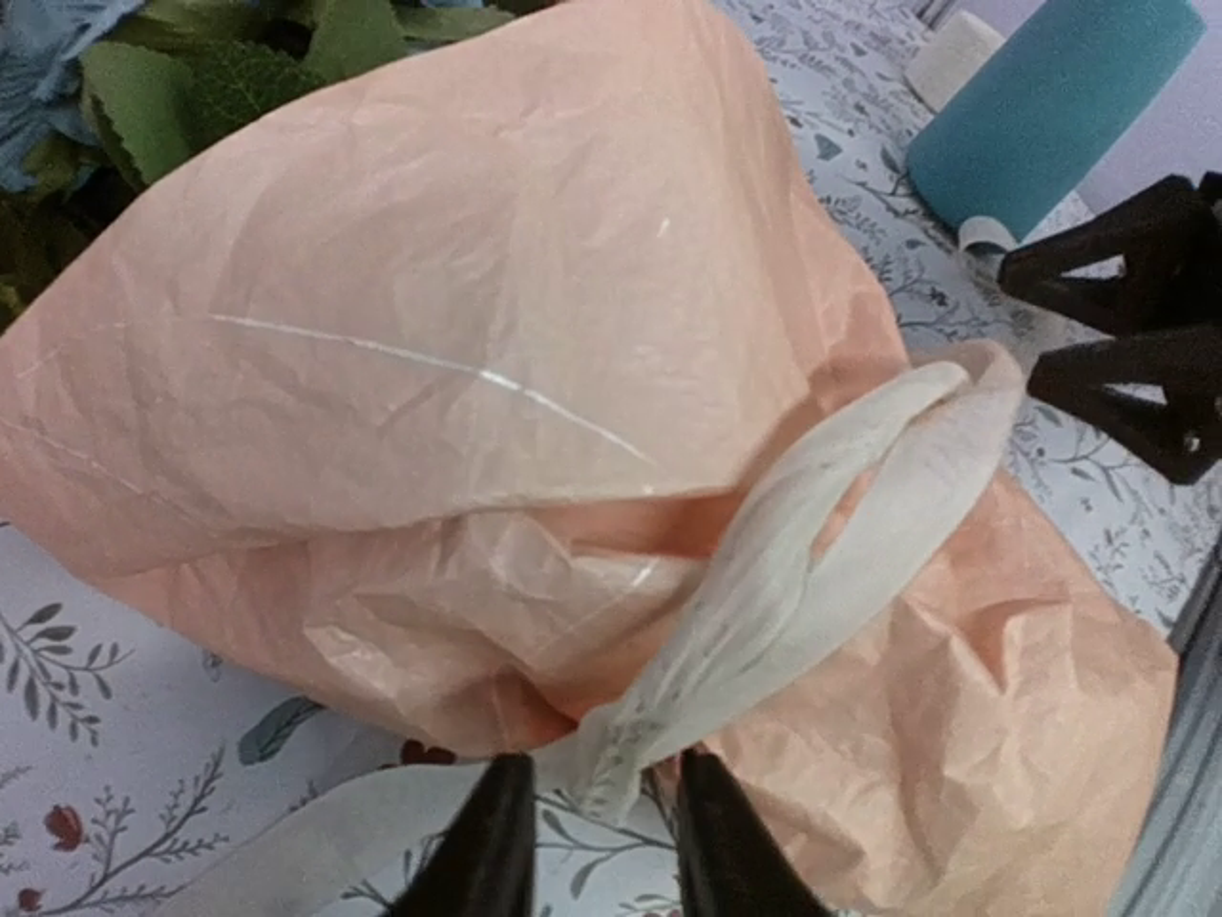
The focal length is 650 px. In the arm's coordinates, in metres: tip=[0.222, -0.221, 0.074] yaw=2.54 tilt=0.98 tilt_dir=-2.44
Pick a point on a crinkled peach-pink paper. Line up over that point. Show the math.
Crinkled peach-pink paper: at (405, 402)
Where the gripper would land: (566, 776)
Offset right in the picture ≈ -0.038 m
Offset up in the picture ≈ 0.052 m
Picture right, in the arm's axes = (cos(yaw), sin(yaw)) = (cos(2.54), sin(2.54)) = (-0.824, 0.566)
Picture up, in the arm's axes = (-sin(yaw), cos(yaw)) = (-0.566, -0.824)
Move = offset right × picture right + offset up × picture up = -0.038 × (-0.824, 0.566) + 0.052 × (-0.566, -0.824) = (0.002, -0.064) m
Target = tip + move = (0.222, -0.221) + (0.002, -0.064) = (0.224, -0.285) m
Distance to move = √(0.002² + (-0.064)²) = 0.064 m
Lined up already (within 0.02 m)? 0.064 ≥ 0.02, so no
